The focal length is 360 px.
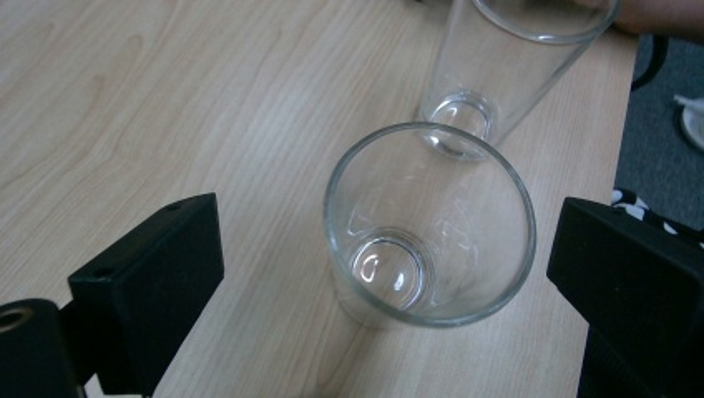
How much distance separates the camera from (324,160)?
235 mm

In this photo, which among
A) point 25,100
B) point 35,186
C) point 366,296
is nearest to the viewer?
point 366,296

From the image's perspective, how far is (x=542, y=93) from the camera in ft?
0.557

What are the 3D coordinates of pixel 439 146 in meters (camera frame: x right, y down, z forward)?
(0.030, -0.018, 0.125)

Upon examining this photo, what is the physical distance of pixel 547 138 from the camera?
244 mm

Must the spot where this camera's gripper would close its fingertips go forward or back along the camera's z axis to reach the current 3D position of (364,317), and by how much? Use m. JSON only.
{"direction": "forward", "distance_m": 0.084}

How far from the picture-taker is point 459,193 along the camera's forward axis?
0.460 feet

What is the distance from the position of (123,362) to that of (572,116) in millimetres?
284

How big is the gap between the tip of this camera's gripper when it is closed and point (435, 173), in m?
0.039

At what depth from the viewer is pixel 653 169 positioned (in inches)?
35.12

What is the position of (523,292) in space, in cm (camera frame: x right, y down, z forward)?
(9.9, 5.4, 20.6)

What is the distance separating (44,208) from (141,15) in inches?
6.27

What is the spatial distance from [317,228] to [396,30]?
0.168 meters

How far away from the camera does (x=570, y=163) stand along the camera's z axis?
238 millimetres

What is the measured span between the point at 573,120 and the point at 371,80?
5.70 inches

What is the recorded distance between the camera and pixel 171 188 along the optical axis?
8.81 inches

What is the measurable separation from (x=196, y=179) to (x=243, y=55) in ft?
0.335

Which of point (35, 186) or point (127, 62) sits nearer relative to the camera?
point (35, 186)

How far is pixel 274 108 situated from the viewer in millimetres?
247

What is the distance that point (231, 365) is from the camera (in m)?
0.189

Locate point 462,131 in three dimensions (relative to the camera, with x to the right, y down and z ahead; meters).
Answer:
(0.036, -0.022, 0.118)

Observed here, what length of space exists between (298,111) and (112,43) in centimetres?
15.1

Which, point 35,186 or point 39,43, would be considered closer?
point 35,186

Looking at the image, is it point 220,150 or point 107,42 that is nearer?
point 220,150

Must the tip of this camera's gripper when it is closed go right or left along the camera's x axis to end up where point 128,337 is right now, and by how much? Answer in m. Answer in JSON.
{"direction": "left", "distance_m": 0.047}

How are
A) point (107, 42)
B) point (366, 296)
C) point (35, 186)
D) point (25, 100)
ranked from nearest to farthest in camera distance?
point (366, 296)
point (35, 186)
point (25, 100)
point (107, 42)

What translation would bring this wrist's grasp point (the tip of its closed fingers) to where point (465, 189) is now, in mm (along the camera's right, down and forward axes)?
(33, -11, 22)
